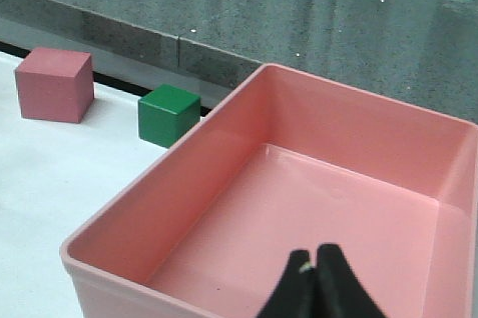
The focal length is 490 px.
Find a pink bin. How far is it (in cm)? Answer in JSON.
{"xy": [296, 203], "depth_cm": 50.0}
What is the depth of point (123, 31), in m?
0.58
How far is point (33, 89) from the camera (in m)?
0.53
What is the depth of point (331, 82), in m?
0.52
